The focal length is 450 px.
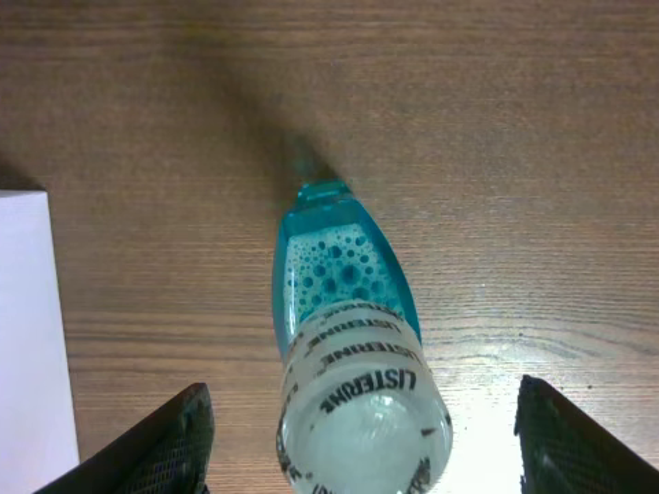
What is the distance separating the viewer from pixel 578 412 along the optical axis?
0.245 feet

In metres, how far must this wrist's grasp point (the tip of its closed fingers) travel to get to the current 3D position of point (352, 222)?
0.044

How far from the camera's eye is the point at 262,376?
0.263m

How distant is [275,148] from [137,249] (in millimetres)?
93

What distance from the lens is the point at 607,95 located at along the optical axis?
231 millimetres

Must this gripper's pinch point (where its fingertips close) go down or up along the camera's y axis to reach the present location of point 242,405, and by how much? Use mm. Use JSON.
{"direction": "down", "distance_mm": 59}

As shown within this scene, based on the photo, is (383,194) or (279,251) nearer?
(279,251)

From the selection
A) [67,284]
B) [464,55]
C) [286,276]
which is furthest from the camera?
[67,284]

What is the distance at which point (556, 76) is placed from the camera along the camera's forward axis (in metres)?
0.229

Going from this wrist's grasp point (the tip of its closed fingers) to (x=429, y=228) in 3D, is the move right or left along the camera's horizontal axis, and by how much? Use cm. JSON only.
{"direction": "right", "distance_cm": 5.1}

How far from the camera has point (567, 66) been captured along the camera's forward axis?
228 millimetres

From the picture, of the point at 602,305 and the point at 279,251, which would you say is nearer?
the point at 279,251

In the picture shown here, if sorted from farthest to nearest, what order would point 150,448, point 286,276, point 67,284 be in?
point 67,284
point 286,276
point 150,448

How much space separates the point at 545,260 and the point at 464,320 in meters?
0.058

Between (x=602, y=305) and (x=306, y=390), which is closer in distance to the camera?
(x=306, y=390)

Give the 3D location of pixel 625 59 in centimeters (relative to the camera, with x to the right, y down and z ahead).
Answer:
(15.7, -10.0, 22.7)

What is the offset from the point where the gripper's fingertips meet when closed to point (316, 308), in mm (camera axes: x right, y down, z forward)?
(-7, -19, 18)

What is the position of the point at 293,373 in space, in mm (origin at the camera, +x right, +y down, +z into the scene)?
(-7, 24, 84)

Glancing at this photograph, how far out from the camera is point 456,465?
0.904 ft

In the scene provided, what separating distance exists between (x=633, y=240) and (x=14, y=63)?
34.5cm

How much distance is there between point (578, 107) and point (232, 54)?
18.4 cm

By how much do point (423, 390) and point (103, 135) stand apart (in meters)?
0.224

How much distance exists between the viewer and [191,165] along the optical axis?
238mm

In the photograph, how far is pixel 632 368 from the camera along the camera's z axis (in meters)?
0.263

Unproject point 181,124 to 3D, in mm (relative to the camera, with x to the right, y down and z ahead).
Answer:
(-76, -64, 234)

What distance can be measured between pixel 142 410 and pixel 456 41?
0.272 meters

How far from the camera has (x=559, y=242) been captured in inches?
9.72
